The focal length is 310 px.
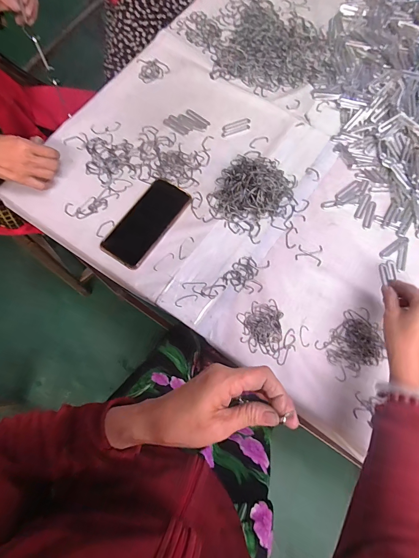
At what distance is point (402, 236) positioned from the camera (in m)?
0.536

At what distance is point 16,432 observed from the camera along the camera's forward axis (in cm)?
31.1

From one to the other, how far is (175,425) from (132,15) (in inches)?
44.24

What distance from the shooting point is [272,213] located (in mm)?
547

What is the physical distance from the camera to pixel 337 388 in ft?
1.513

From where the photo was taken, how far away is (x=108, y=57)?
955 mm

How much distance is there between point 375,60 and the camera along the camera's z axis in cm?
65.9

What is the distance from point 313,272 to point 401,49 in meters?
0.534

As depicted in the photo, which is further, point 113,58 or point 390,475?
point 113,58

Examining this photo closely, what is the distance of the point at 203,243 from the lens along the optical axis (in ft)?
1.747

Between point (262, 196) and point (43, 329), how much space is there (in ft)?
3.846

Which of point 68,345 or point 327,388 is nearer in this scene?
point 327,388

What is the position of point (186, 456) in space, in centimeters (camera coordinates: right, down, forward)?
(-3.1, 23.7, 41.4)

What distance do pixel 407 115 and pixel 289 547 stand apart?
1.288 m

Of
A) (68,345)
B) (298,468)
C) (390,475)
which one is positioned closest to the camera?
(390,475)

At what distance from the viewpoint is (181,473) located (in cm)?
39.1

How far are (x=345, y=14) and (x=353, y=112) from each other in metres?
0.298

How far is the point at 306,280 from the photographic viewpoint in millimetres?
509

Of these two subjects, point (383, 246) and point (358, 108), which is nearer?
point (383, 246)

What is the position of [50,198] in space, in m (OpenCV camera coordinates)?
(-0.291, -0.148, 0.567)

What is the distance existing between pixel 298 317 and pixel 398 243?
225 mm

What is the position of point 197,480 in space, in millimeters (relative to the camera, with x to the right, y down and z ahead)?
(-15, 254, 391)

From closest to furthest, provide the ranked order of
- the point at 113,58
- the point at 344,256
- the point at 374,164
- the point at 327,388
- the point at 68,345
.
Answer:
1. the point at 327,388
2. the point at 344,256
3. the point at 374,164
4. the point at 113,58
5. the point at 68,345
